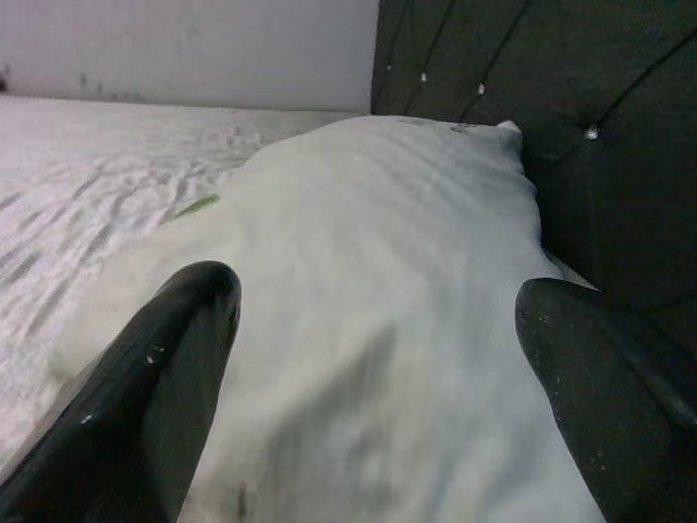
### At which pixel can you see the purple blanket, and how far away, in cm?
No purple blanket in view

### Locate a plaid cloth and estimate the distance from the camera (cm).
Plaid cloth not found

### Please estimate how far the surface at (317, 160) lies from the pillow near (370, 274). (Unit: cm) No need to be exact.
15

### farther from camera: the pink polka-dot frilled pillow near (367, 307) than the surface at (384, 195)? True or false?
No pink polka-dot frilled pillow in view

